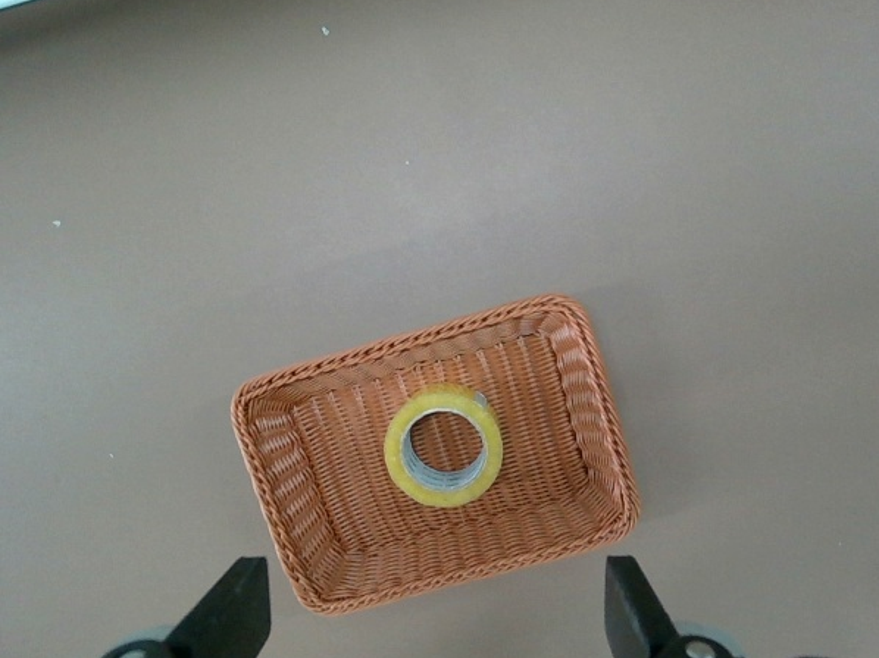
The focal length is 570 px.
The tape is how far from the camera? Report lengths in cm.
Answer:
approx. 54.1 centimeters
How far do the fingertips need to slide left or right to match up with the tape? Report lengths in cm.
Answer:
2.8 centimeters left
